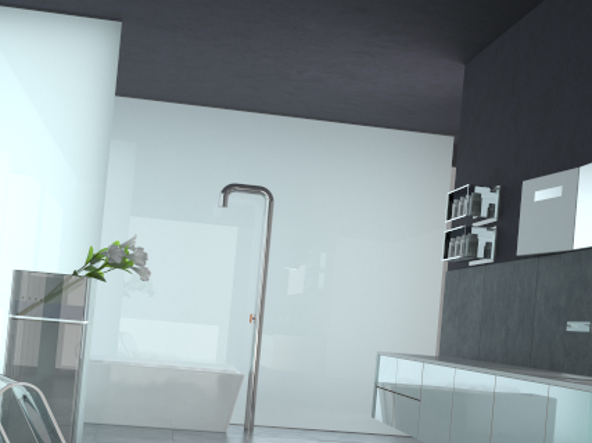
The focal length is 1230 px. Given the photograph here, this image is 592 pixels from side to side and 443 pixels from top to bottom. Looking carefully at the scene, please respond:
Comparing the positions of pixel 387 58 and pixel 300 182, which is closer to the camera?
pixel 387 58

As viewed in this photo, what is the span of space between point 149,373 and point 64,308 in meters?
3.58

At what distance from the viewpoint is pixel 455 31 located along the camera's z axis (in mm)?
10216

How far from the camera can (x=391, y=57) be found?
1143 centimetres

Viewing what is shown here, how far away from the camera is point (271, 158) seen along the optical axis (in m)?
15.0

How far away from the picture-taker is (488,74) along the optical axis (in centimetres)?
1048

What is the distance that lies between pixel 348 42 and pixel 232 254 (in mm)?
4529

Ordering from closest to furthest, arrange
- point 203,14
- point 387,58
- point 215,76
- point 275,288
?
point 203,14, point 387,58, point 215,76, point 275,288

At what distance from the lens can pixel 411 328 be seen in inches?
593

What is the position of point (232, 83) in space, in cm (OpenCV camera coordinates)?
(-68, -148, 1348)

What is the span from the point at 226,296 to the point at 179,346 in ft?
2.67

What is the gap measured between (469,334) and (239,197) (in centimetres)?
542

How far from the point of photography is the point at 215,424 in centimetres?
1355

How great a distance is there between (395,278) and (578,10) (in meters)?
7.24

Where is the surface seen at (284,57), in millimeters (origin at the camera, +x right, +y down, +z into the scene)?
(-96, -1563, 11905)

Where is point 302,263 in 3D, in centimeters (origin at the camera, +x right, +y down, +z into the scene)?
(9, 52, 1497)

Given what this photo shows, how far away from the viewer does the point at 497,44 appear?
1031 cm

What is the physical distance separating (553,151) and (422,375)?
5.90 ft

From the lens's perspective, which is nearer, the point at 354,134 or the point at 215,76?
the point at 215,76

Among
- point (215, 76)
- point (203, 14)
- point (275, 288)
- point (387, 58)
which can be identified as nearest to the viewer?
point (203, 14)

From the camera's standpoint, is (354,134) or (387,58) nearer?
(387,58)

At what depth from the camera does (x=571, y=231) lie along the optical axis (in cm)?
772

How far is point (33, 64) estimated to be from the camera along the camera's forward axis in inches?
433
